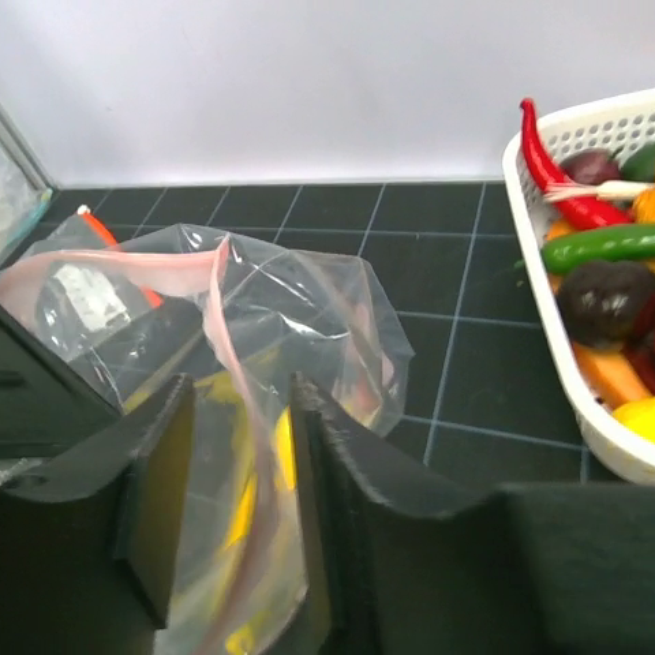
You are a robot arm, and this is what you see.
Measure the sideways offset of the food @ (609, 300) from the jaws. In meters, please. right by 0.24 m
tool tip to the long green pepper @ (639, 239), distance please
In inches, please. about 14 in
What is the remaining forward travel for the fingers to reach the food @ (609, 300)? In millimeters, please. about 154 mm
